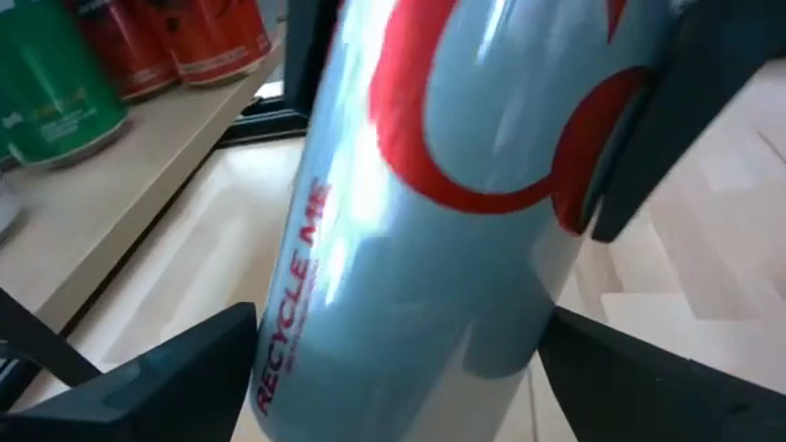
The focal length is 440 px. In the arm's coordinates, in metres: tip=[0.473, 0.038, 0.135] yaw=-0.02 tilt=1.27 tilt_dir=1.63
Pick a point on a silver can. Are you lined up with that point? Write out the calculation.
Silver can: at (436, 229)
Where the gripper would land if lowered straight down: (398, 322)
Offset right in the image: about 0.011 m
Offset up in the image: about -0.017 m, after correcting for the viewing angle (in raw pixels, the point is above the landing spot)
Image right, in the arm's axes = (cos(yaw), sin(yaw)) = (cos(-0.02), sin(-0.02)) = (1.000, -0.020)
Image up, in the arm's axes = (-sin(yaw), cos(yaw)) = (0.020, 1.000)
Move = offset right * image right + offset up * image up = 0.011 * (1.000, -0.020) + (-0.017) * (0.020, 1.000) = (0.011, -0.017) m
New position = tip + move = (0.473, 0.038) + (0.011, -0.017) = (0.484, 0.021) m
Distance to move = sqrt(0.011^2 + (-0.017)^2) = 0.02025 m
Lined up (within 0.02 m)? 0.02025 >= 0.02, so no
